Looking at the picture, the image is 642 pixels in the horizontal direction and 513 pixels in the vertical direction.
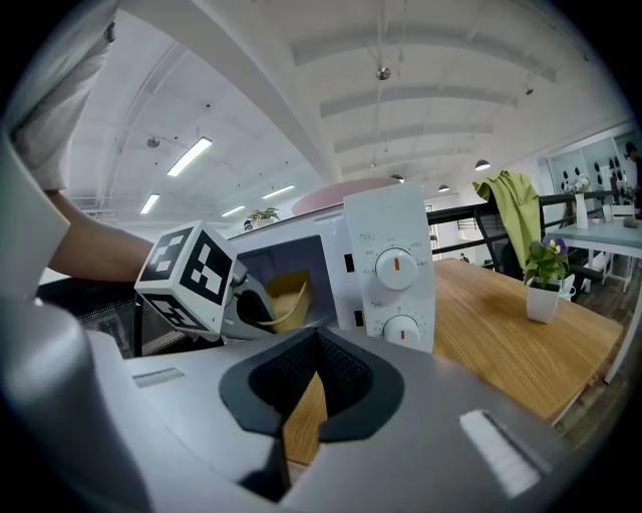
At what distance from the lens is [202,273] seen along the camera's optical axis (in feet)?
0.34

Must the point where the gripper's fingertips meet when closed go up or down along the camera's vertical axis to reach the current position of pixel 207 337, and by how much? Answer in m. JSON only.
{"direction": "down", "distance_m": 0.030}

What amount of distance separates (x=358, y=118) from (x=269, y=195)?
12.465 ft

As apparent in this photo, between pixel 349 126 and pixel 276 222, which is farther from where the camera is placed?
pixel 349 126

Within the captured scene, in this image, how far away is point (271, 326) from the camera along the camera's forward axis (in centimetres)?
20.9

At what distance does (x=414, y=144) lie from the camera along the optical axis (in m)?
3.51

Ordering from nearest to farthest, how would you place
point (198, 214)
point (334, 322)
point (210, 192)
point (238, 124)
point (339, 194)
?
point (339, 194) < point (334, 322) < point (238, 124) < point (210, 192) < point (198, 214)

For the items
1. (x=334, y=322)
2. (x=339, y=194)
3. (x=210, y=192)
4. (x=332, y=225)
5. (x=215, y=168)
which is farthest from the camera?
(x=210, y=192)

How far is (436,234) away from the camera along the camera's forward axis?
5193 millimetres

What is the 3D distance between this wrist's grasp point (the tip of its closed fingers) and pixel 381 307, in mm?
87

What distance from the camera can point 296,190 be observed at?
5195 mm

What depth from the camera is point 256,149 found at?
3087 mm

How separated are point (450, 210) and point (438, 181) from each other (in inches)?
255.61

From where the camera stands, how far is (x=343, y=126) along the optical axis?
9.382ft

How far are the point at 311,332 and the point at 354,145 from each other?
15.493 feet

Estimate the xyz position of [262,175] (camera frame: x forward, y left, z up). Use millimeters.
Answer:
(4240, 1748, 2426)

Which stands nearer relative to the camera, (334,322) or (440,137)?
(334,322)

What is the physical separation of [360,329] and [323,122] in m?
3.85

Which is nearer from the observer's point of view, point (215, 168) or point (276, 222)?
point (276, 222)

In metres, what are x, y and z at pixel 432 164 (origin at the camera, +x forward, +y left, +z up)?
(4.271, -4.125, 3.244)

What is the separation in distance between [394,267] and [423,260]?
3.6 centimetres

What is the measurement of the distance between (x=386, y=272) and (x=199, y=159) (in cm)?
451.9

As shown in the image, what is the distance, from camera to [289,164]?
398.4 cm

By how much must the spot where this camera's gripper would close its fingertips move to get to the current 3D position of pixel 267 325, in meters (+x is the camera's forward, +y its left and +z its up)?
(0.101, 0.070, -0.053)

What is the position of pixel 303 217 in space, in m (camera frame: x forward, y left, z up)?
(0.197, 0.020, 0.048)

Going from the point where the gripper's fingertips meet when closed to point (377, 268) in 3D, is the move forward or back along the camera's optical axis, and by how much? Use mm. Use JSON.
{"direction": "forward", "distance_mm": 33}

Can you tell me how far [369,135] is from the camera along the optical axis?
3.21 m
